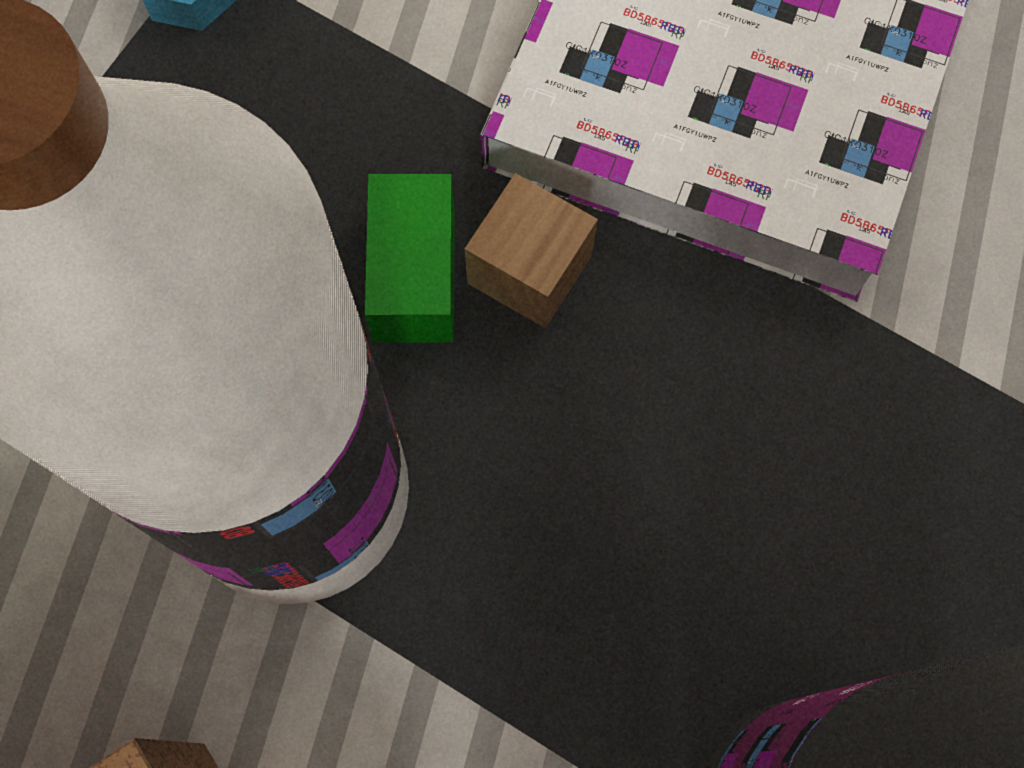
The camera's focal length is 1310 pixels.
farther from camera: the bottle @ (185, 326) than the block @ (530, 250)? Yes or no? No
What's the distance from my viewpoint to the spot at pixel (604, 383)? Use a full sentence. The camera is separated from the spot at pixel (604, 383) by 51.5 cm.
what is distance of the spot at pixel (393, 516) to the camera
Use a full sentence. From the viewpoint of this photo, the spot at pixel (393, 516) is 47.1 cm away.
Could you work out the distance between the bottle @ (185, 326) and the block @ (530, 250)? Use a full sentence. Between the bottle @ (185, 326) and the block @ (530, 250), the distance is 25.5 cm.
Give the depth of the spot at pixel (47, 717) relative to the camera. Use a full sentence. The camera sees the spot at pixel (47, 717) at a depth of 47.8 cm.
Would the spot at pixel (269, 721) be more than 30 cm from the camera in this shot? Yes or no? Yes
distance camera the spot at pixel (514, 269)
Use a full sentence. The spot at pixel (514, 269) sits 48.9 cm from the camera.
